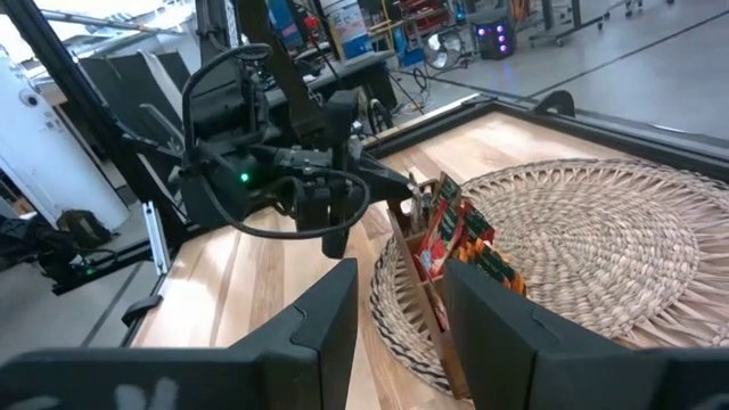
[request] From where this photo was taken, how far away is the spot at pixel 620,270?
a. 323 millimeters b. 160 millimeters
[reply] a
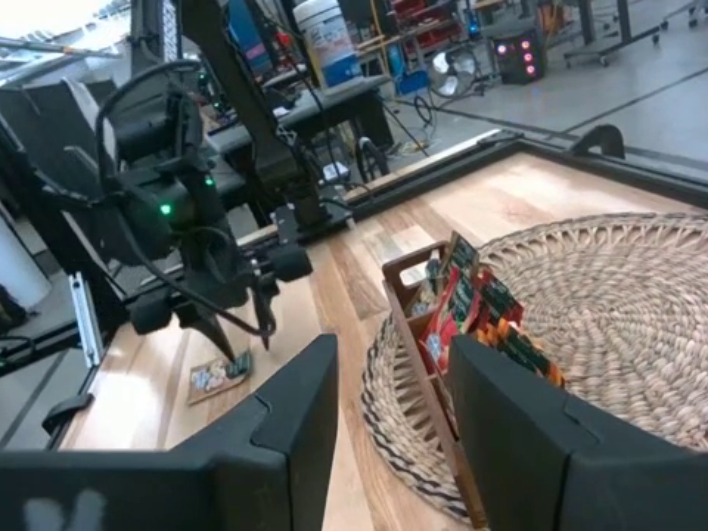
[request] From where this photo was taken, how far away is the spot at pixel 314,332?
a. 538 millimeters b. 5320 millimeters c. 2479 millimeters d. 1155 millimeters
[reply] a
